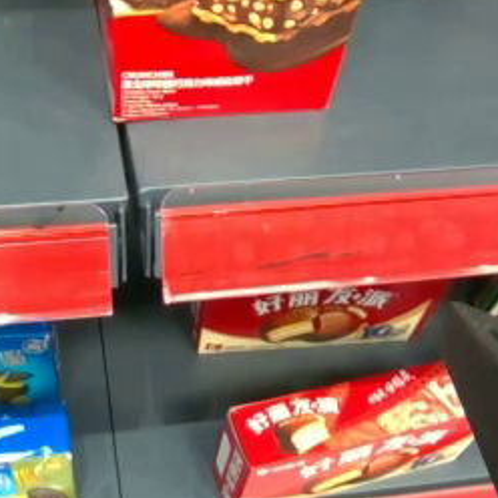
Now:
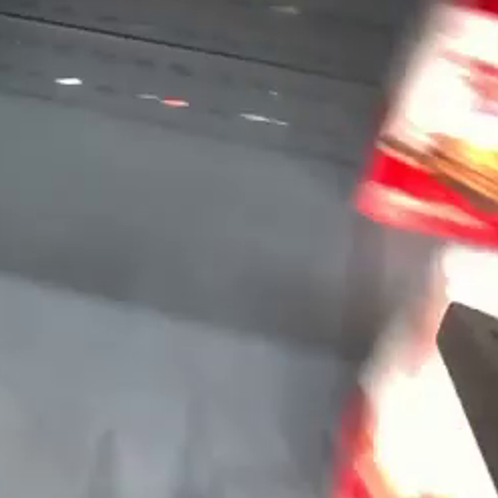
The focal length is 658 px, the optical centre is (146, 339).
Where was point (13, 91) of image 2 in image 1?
out of view
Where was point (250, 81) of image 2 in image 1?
out of view
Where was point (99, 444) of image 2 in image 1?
out of view
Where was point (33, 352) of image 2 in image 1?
out of view
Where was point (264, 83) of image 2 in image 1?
out of view
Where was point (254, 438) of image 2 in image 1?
[19, 78]
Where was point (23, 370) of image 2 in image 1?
out of view
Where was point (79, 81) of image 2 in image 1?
out of view
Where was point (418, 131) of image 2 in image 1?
out of view
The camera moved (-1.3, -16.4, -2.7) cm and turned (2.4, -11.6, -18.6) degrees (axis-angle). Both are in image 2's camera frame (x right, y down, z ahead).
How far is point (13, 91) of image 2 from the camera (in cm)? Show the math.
Match in image 1: out of view, so can't triangulate
Estimated depth ~ 49.4 cm
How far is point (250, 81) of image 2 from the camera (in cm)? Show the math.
Match in image 1: out of view, so can't triangulate
Estimated depth ~ 45.8 cm
